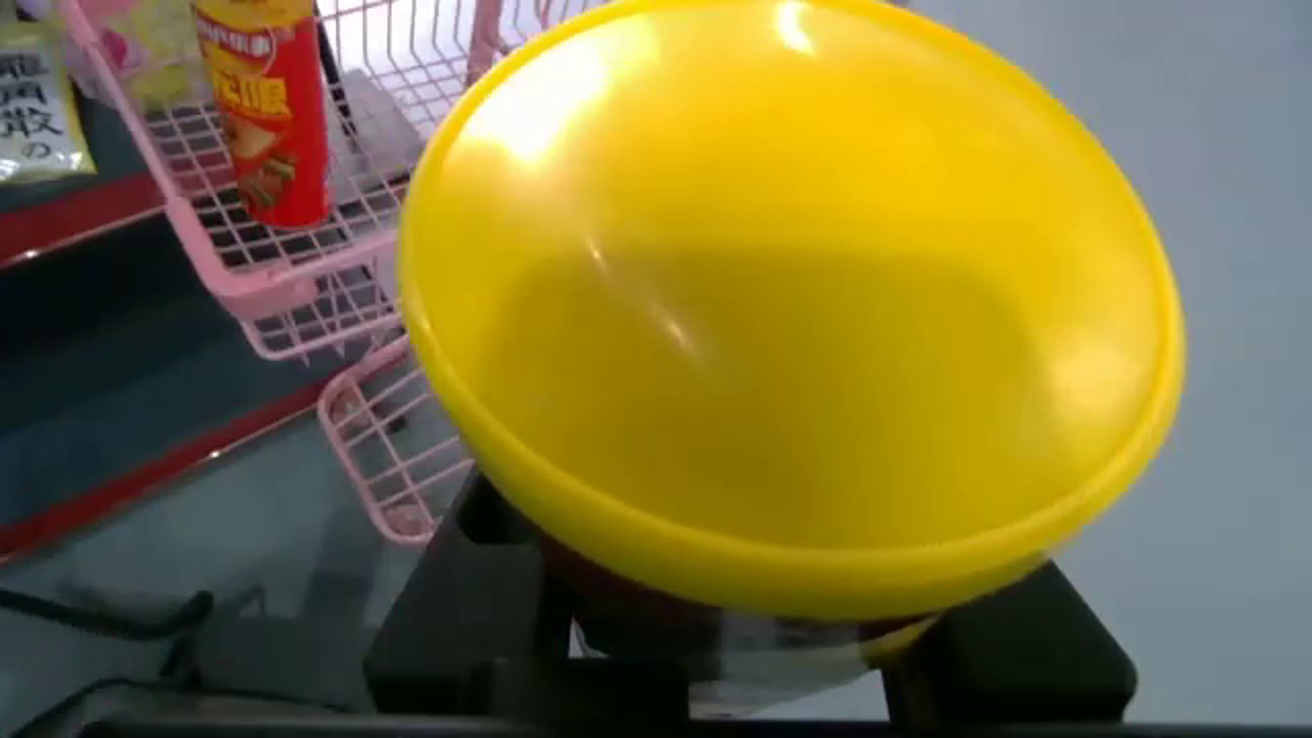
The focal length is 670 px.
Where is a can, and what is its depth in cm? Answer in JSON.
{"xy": [257, 33], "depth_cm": 38.8}
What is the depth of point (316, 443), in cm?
103.9
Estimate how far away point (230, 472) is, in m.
1.001
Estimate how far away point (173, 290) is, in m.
0.972
